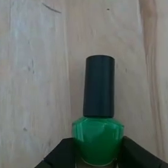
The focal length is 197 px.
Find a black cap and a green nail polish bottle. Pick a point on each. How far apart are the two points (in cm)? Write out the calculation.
Black cap: at (99, 86), depth ≈ 8.8 cm
Green nail polish bottle: at (95, 139), depth ≈ 8.5 cm
Offset in the image plane ≈ 2.3 cm
Depth offset = 8.8 - 8.5 = 0.3 cm
Distance = sqrt(offset in the image plane^2 + depth offset^2) = sqrt(2.3^2 + 0.3^2) = 2.3 cm
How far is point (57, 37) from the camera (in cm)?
9.4
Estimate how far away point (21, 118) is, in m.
0.092
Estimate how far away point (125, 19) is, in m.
0.094
